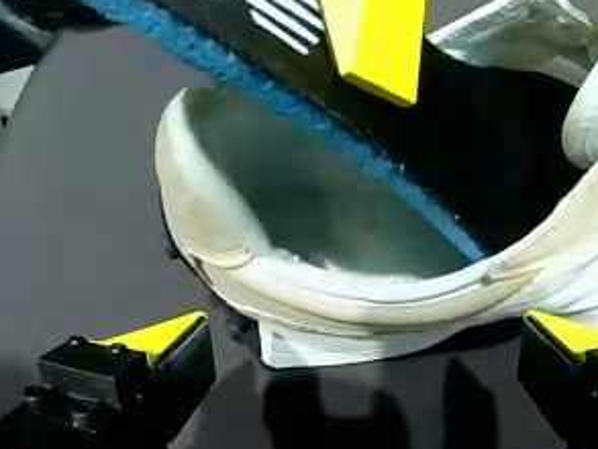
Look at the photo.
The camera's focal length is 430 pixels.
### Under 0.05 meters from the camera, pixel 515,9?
nope

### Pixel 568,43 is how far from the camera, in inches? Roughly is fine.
Roughly 5 inches from the viewpoint.

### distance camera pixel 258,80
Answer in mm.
Approximately 64 millimeters.

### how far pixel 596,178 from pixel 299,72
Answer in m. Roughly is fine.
Just about 0.07 meters.

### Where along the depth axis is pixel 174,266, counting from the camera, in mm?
That's 217 millimeters.

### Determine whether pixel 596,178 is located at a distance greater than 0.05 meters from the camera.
yep

